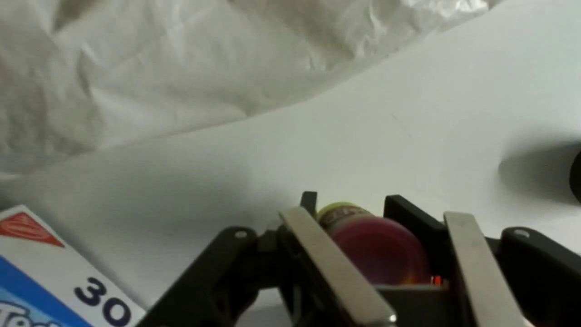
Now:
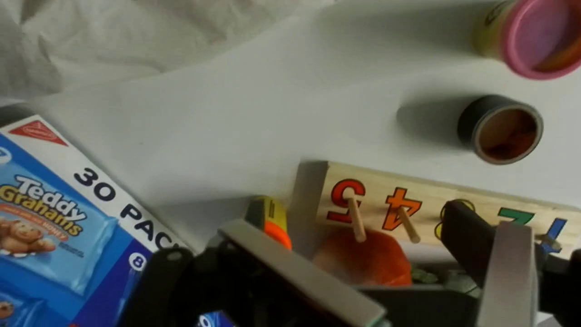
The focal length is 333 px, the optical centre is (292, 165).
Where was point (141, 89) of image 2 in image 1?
[176, 160]
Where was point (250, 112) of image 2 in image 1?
[319, 180]
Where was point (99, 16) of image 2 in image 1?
[179, 25]
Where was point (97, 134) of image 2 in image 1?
[107, 226]
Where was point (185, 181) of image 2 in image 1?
hidden
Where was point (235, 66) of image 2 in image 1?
[301, 123]
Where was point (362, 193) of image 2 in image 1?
hidden
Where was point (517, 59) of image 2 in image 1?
out of view
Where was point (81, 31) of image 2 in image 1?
[150, 47]
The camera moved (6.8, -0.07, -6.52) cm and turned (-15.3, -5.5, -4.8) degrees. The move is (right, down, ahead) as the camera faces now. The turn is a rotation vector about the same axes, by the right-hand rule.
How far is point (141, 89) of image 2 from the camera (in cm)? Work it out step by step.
Same point in image 1: (176, 160)
Lens distortion: small
Corrected for the turn = (176, 160) rotated by (15.3, 5.5, 4.8) degrees = (211, 61)
Parallax in x = 211 - 141 = 70 px
Pixels from centre = 211 - 292 = -81 px
Depth = (focal length × move right - pixels from centre × move ahead) / parallax = (333 × 6.8 - (-81) × (-6.52)) / 70 = (2264.4 - 528.12) / 70 = 1736.28 / 70 = 24.8 cm
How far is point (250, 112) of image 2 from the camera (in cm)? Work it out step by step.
Same point in image 1: (319, 180)
Lens distortion: small
Corrected for the turn = (319, 180) rotated by (15.3, 5.5, 4.8) degrees = (355, 93)
Parallax in x = 355 - 250 = 105 px
Pixels from centre = 355 - 292 = 63 px
Depth = (focal length × move right - pixels from centre × move ahead) / parallax = (333 × 6.8 - 63 × (-6.52)) / 105 = (2264.4 - (-410.76)) / 105 = 2675.16 / 105 = 25.5 cm
